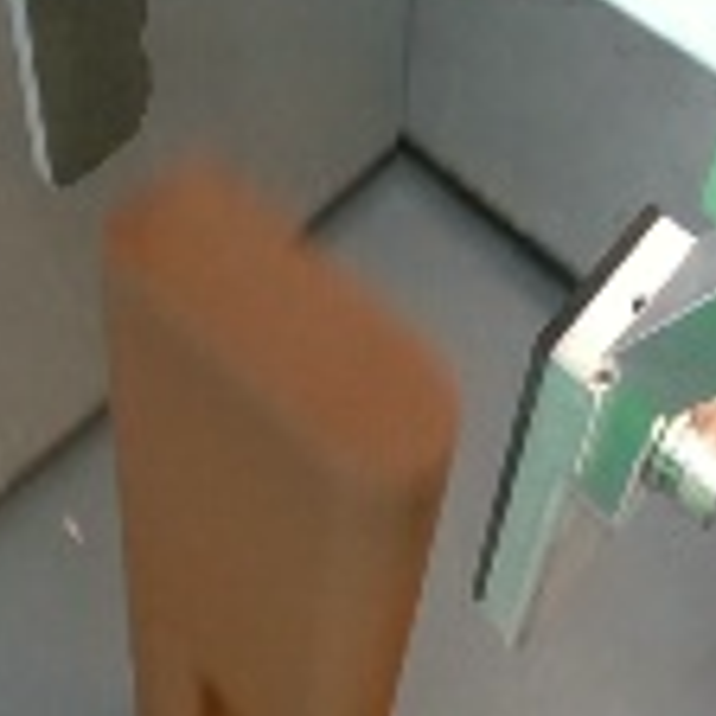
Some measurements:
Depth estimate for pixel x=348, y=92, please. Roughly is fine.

16 in

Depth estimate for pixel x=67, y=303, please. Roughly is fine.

13 in

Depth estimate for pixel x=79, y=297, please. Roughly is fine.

13 in

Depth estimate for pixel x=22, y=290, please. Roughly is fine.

12 in

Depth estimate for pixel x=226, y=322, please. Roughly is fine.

6 in

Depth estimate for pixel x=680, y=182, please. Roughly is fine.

15 in

